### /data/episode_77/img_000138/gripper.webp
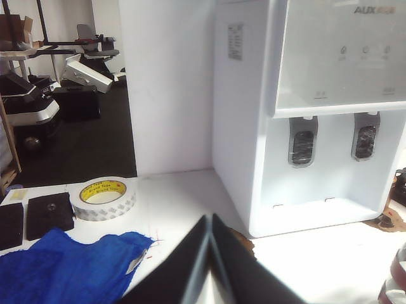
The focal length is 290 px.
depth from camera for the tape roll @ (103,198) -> 0.56 meters
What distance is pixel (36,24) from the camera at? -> 3.39 meters
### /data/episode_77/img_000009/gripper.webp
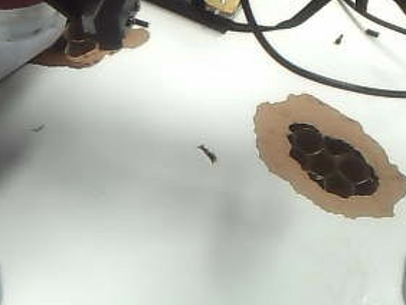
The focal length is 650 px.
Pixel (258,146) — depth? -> 0.46 meters
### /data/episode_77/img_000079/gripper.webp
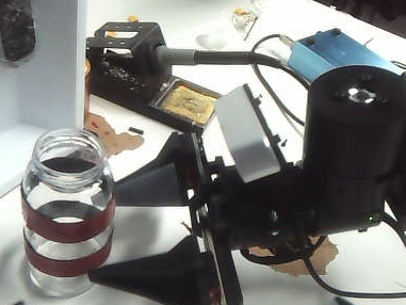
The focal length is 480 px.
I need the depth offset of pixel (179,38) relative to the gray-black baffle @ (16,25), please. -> 0.36 meters
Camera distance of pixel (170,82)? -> 0.59 meters
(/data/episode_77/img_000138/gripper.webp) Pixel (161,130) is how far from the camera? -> 0.61 meters
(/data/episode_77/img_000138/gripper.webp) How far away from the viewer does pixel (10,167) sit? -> 2.10 meters
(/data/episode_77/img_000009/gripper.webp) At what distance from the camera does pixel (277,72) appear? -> 0.51 meters
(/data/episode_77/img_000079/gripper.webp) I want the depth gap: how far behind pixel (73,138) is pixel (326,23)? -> 0.54 meters
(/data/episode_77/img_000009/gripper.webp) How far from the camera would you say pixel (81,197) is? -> 0.40 meters
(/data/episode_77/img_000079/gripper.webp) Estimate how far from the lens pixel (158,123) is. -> 0.55 meters
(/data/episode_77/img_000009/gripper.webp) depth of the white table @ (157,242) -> 0.39 meters
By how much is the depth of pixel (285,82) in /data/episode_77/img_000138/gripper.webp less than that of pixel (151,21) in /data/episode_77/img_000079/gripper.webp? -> 0.37 meters
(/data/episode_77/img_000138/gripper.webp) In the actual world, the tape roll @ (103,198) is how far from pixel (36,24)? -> 3.73 meters
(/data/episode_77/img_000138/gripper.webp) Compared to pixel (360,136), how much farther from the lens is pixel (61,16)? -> 3.30 meters
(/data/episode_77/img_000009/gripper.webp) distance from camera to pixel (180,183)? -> 0.43 meters
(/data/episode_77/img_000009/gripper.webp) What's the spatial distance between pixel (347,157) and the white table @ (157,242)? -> 0.16 meters
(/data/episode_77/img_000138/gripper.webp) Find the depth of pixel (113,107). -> 3.48 meters
